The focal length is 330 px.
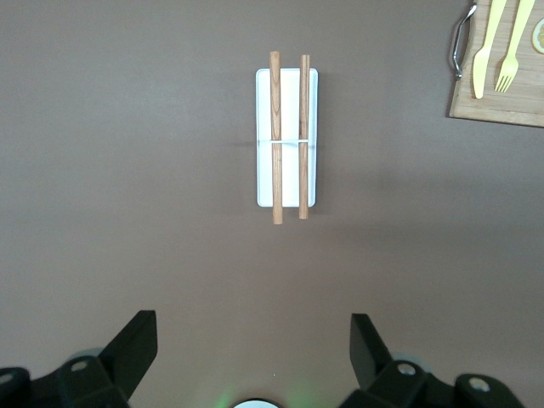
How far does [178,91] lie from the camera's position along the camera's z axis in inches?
22.70

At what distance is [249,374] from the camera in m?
0.689

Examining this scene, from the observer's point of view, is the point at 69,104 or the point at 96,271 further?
the point at 96,271

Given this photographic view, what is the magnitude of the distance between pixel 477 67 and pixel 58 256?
2.746 ft

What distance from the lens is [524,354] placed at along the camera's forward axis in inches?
26.04

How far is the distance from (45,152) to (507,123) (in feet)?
2.734

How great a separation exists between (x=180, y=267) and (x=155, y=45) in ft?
1.328

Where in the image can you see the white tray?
(288, 137)

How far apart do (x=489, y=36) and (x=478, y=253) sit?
380 mm

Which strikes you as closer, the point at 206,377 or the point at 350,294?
the point at 350,294

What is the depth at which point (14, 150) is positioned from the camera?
1.984 feet

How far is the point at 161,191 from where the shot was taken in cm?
61.5

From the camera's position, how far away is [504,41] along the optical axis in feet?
1.754

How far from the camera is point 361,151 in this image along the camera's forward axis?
59.0 cm

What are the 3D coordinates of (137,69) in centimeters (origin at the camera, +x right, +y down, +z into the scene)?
(-24.0, -24.1, 57.0)

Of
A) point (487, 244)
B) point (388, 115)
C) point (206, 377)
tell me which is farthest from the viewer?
point (206, 377)

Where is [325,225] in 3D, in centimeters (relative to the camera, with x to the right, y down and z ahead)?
(9.6, 3.4, 62.0)

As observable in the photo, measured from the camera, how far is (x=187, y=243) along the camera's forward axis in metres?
0.634
